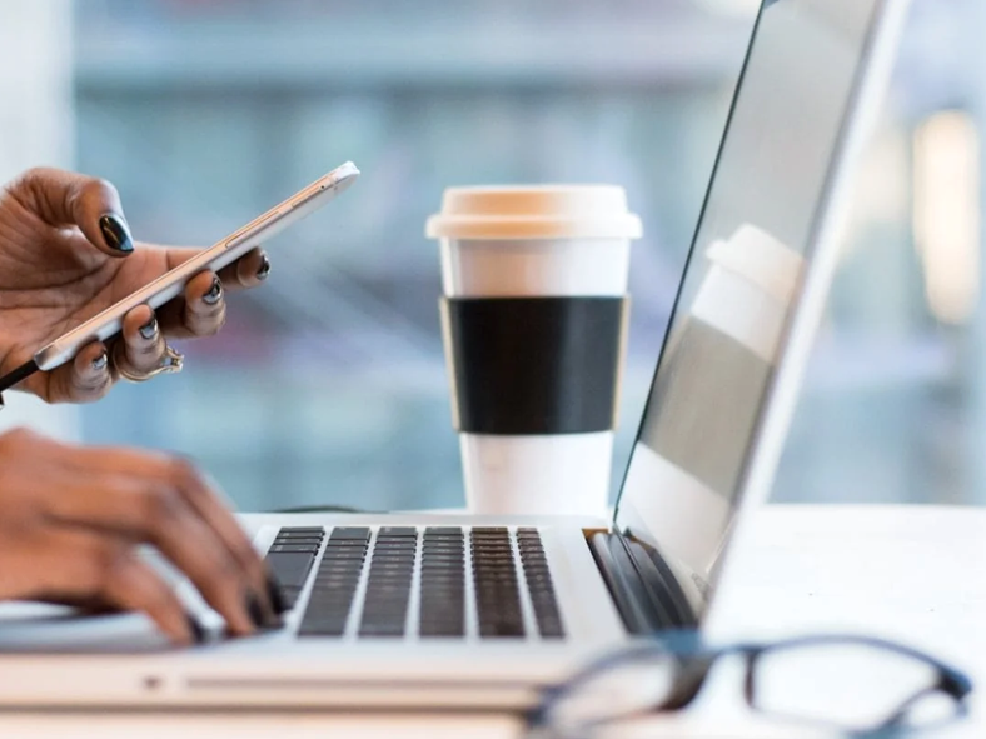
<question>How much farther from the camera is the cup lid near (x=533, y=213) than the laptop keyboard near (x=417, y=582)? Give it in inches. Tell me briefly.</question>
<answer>It's 8.6 inches deeper.</answer>
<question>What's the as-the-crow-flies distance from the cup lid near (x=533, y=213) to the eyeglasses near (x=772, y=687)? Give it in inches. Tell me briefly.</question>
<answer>It comes to 12.7 inches.</answer>
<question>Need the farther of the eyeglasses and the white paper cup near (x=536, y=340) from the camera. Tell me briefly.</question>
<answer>The white paper cup is further away.</answer>
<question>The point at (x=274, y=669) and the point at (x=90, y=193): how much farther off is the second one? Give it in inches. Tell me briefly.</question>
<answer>By about 12.1 inches.</answer>
